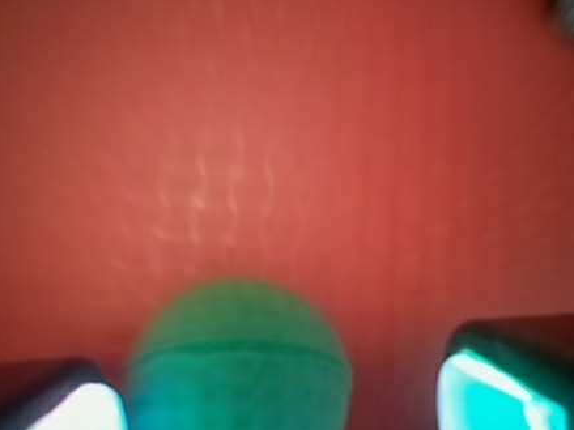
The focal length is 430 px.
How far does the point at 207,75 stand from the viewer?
11.0cm

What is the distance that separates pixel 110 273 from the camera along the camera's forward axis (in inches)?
3.96

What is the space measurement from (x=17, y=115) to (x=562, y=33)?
0.510ft

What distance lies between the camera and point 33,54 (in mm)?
104

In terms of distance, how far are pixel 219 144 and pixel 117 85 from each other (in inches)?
1.14

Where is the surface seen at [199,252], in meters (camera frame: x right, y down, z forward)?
(-0.021, 0.009, 0.105)

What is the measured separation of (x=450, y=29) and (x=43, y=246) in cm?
12.2

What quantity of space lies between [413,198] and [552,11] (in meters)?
0.077

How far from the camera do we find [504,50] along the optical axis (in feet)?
0.407

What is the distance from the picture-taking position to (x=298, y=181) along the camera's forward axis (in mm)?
110

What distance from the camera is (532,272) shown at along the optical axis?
118 millimetres

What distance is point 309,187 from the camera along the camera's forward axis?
11.0 cm

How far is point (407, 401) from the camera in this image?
0.109 meters

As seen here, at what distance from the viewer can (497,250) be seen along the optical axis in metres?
0.116

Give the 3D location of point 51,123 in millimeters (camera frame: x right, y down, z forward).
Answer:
(-57, -22, 103)

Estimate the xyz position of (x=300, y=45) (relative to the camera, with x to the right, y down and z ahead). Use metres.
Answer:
(0.003, -0.045, 0.115)

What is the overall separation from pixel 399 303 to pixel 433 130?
48mm
